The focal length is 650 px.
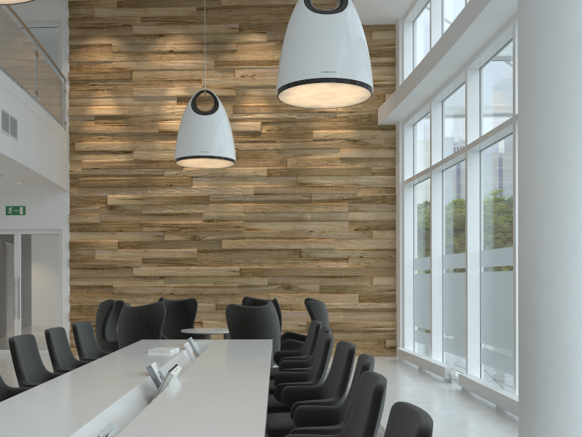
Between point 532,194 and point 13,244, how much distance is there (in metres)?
10.4

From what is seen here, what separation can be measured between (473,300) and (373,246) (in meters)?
3.66

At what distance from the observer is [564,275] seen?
15.3 ft

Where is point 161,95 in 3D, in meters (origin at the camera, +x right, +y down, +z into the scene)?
(-2.44, -2.28, 12.43)

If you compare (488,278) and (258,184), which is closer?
(488,278)

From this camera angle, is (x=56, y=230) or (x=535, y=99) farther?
(x=56, y=230)

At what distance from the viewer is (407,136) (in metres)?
12.0

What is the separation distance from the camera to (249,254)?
12168mm

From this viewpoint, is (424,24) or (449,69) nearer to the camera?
(449,69)

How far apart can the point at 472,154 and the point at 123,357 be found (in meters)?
5.42

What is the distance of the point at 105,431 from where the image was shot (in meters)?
2.49

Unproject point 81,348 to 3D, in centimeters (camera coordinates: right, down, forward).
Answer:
(-216, 134, 659)

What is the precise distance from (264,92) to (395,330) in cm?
505

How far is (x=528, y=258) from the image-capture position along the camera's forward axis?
4870mm

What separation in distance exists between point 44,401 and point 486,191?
6.46 m

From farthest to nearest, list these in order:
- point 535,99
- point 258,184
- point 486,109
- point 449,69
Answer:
point 258,184
point 449,69
point 486,109
point 535,99

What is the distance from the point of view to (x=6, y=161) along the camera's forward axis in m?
9.25

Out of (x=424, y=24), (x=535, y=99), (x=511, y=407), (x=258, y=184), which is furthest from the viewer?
(x=258, y=184)

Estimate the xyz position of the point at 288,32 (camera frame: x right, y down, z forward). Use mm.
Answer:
(-29, -1635, 5951)

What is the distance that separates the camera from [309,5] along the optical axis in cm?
590

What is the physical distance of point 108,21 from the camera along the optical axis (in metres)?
12.6

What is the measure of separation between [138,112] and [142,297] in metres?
3.50

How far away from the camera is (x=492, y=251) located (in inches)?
325
